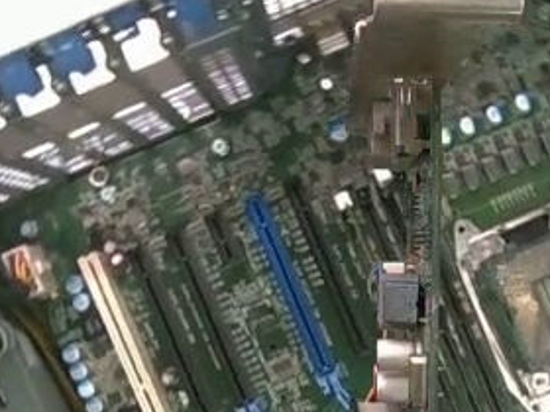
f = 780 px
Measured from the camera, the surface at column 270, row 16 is 34.1 cm away.
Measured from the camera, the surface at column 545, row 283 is 36.2 cm away.
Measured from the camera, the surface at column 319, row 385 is 35.7 cm away.
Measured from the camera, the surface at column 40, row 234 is 38.7 cm away.
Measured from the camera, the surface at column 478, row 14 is 12.2 cm away.
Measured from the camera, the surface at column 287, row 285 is 36.4 cm away.
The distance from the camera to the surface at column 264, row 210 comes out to 36.9 cm.
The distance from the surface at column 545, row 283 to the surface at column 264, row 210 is 14.0 cm.
